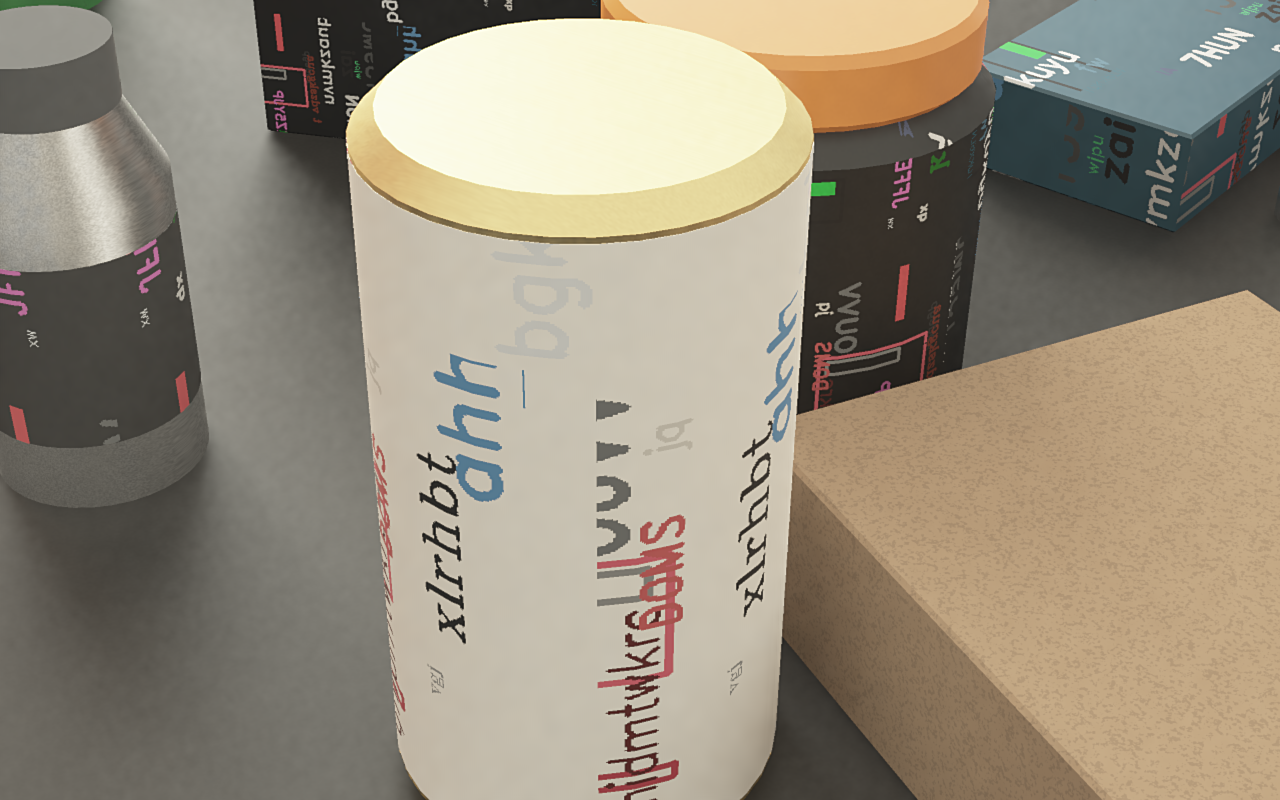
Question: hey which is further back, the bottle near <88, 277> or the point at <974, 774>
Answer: The bottle near <88, 277> is more distant.

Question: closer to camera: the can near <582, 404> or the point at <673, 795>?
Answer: The can near <582, 404> is the nearer one.

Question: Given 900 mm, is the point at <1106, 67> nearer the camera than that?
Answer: yes

